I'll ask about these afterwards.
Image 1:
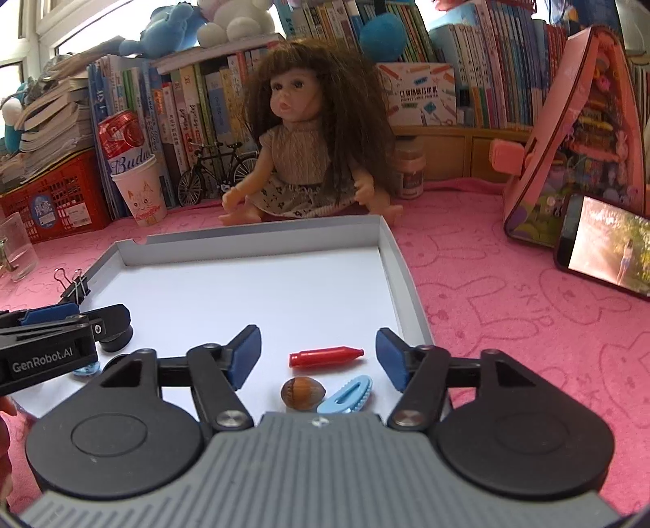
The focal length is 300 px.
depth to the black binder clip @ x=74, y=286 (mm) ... 220
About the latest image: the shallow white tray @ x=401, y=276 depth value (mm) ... 207
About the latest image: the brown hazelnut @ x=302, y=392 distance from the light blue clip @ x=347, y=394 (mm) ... 24
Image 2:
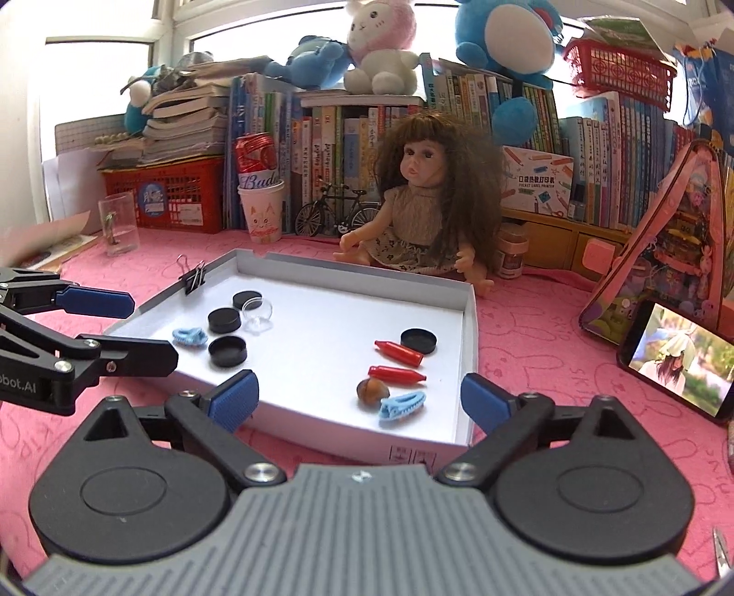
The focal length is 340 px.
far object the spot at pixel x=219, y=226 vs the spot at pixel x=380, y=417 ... spot at pixel x=219, y=226
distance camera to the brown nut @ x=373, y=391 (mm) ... 236
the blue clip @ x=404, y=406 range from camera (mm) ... 227
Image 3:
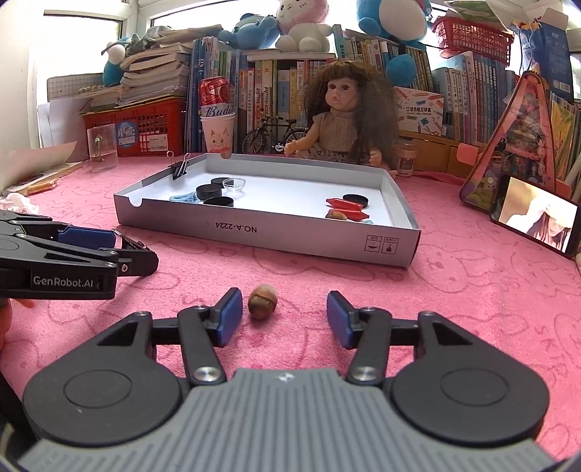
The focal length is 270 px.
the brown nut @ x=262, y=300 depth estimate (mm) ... 159
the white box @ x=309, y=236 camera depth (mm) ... 217
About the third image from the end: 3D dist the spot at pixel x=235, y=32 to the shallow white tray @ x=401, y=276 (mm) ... 435
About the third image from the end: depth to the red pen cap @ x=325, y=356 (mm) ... 176
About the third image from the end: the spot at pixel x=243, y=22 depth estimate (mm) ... 351
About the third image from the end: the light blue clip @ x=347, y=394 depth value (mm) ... 151
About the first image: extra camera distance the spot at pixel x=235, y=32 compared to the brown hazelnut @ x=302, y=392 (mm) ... 207
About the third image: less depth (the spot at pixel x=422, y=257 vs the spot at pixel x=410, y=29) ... spot at pixel x=422, y=257
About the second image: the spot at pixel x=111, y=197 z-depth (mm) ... 474
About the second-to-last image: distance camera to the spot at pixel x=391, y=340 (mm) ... 316
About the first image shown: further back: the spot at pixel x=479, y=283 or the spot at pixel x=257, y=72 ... spot at pixel x=257, y=72
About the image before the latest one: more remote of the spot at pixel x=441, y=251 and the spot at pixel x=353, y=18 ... spot at pixel x=353, y=18
